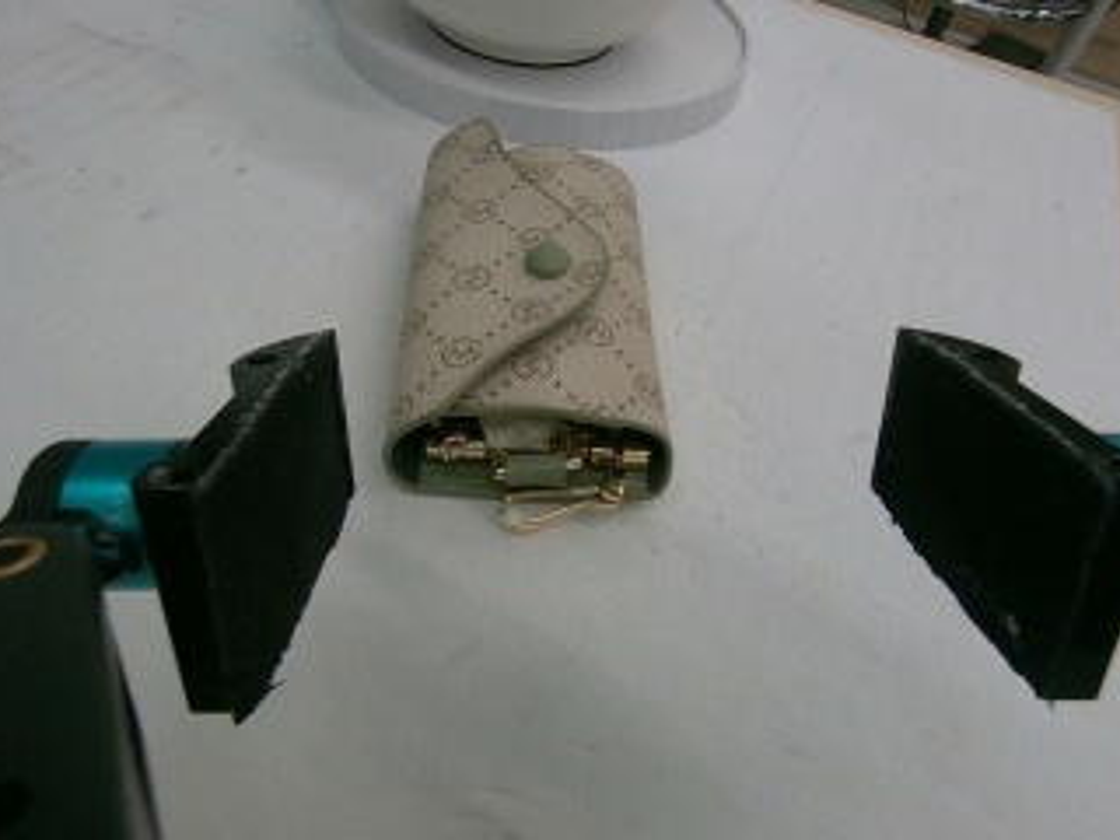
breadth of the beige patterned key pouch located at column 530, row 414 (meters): 0.055
